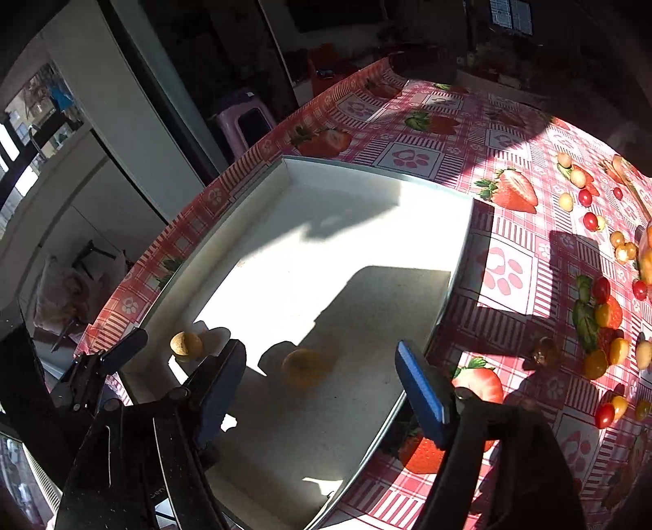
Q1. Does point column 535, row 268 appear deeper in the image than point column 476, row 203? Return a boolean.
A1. false

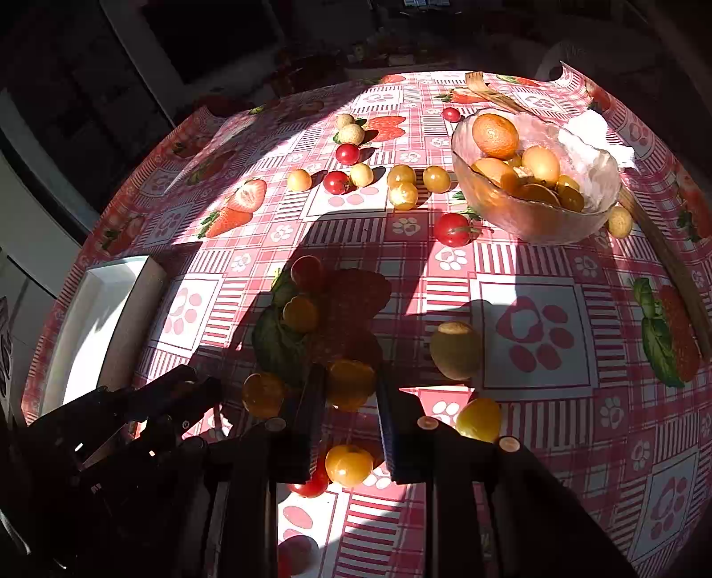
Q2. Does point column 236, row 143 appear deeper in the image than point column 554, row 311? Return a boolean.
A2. true

